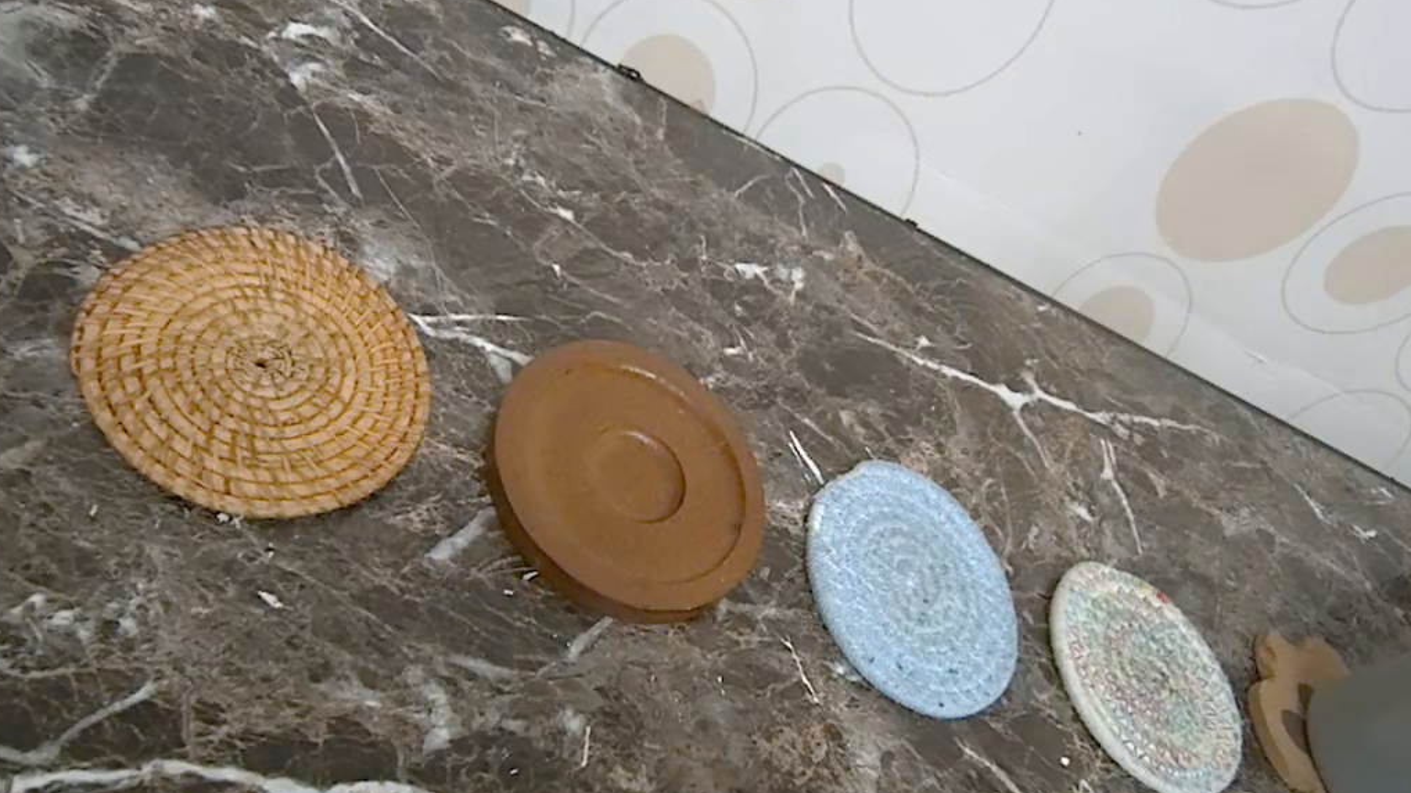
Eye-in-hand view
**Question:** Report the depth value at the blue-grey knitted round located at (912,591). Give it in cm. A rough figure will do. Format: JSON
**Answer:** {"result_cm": 38}

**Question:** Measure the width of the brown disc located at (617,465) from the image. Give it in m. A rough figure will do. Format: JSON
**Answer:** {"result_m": 0.11}

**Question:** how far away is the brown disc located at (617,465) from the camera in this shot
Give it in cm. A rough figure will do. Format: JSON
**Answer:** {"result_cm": 35}

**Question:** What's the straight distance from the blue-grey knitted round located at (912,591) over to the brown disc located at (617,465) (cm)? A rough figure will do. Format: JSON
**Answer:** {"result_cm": 13}

